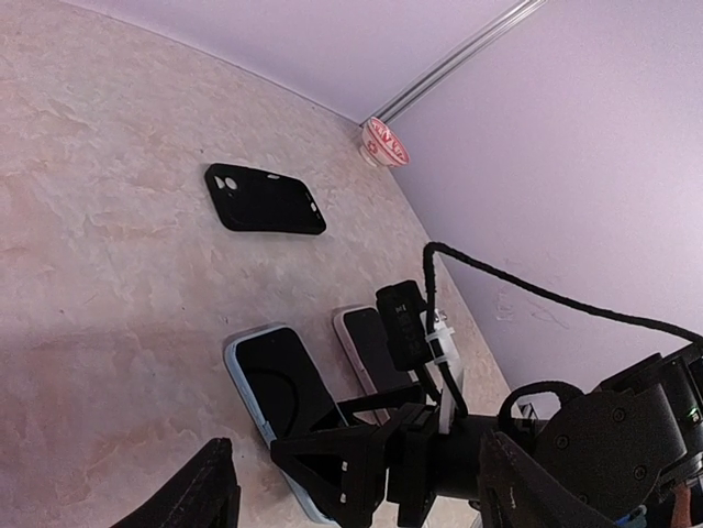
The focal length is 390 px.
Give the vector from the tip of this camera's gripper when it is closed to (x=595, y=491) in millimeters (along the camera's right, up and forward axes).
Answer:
(96, -40, 22)

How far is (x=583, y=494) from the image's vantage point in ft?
0.386

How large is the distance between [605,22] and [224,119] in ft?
2.684

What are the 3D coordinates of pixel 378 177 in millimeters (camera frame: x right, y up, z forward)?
(49, 168, 738)

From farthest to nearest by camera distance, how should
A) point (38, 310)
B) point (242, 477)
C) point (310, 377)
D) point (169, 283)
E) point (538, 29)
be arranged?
point (538, 29), point (310, 377), point (169, 283), point (242, 477), point (38, 310)

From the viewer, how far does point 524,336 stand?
73.9 centimetres

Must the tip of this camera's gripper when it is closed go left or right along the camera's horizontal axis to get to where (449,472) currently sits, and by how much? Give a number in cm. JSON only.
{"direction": "right", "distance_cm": 5.0}

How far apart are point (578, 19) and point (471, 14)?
0.253 m

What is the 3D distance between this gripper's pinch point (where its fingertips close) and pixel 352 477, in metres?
0.115

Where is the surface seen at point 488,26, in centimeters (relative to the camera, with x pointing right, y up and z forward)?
(31.1, 54.5, 74.0)

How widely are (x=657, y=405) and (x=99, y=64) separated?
49.8 centimetres

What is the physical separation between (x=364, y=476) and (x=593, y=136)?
767 millimetres

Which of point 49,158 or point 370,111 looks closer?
point 49,158

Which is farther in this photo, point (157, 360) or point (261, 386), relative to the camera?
point (261, 386)

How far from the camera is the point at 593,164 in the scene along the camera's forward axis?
657mm

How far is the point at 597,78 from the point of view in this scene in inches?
25.15

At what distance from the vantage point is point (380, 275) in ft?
1.699

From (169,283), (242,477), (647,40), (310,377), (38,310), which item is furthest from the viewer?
(647,40)

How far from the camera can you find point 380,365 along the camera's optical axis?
0.381 meters

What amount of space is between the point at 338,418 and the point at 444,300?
1.312 ft

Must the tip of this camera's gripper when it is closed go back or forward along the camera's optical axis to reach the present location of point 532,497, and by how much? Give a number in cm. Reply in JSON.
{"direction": "back", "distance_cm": 3.2}

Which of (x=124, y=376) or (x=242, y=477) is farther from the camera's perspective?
(x=242, y=477)

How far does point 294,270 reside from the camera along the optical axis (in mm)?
382

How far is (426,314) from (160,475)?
0.600ft

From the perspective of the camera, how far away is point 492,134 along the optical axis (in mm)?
775

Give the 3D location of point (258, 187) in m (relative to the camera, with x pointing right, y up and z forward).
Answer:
(-0.100, 0.082, 0.400)

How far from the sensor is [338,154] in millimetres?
650
